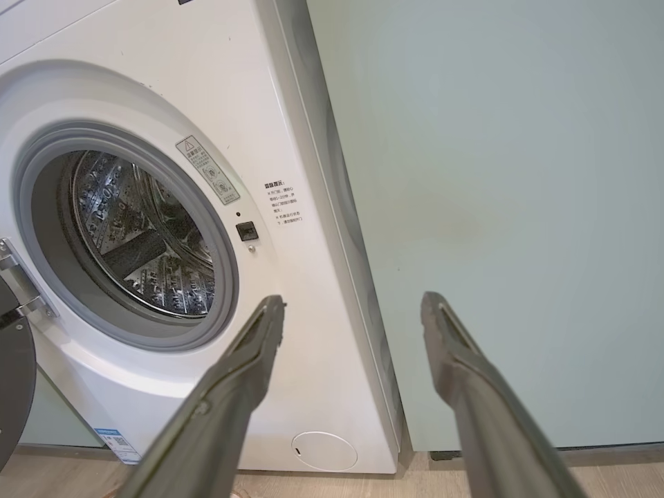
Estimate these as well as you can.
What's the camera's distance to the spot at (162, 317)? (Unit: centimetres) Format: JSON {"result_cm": 59.0}
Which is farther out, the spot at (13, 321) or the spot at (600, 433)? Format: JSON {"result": "spot at (13, 321)"}
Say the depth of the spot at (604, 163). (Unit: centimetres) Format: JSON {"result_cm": 29.6}
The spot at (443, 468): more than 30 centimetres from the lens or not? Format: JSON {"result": true}
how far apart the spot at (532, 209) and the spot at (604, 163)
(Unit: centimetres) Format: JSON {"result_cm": 7.3}
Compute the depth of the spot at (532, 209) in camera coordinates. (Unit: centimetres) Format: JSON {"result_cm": 32.6}
